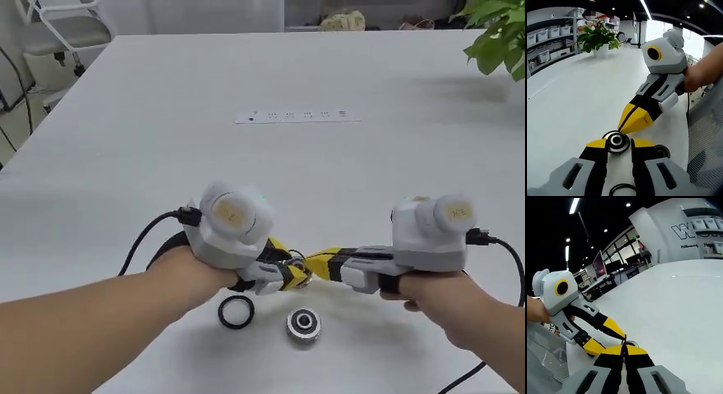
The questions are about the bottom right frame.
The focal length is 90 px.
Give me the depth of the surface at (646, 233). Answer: Maybe 1.871 m.
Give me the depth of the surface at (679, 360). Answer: Maybe 0.082 m.
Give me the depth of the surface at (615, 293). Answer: Maybe 0.542 m.
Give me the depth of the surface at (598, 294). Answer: Maybe 3.091 m.
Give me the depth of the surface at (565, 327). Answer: Maybe 0.113 m.
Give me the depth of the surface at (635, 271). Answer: Maybe 2.157 m.
